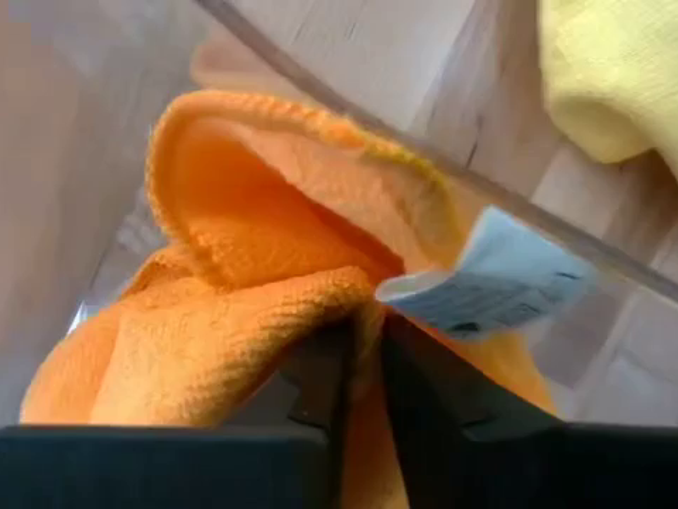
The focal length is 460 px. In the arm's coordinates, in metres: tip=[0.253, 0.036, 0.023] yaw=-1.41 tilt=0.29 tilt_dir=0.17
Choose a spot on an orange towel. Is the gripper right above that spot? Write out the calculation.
Orange towel: at (322, 300)
Where the gripper would land: (360, 311)
Gap right in the picture ~ -0.011 m
Gap up in the picture ~ 0.013 m
Picture right, in the arm's axes = (cos(yaw), sin(yaw)) = (cos(-1.41), sin(-1.41)) = (0.160, -0.987)
Picture up, in the arm's axes = (-sin(yaw), cos(yaw)) = (0.987, 0.160)
Move = gap right * picture right + gap up * picture up = -0.011 * (0.160, -0.987) + 0.013 * (0.987, 0.160) = (0.011, 0.013) m
New position = tip + move = (0.253, 0.036) + (0.011, 0.013) = (0.264, 0.049) m
Length of the move = sqrt(0.011**2 + 0.013**2) = 0.017 m
Lined up (within 0.02 m)? 0.017 < 0.02, so yes
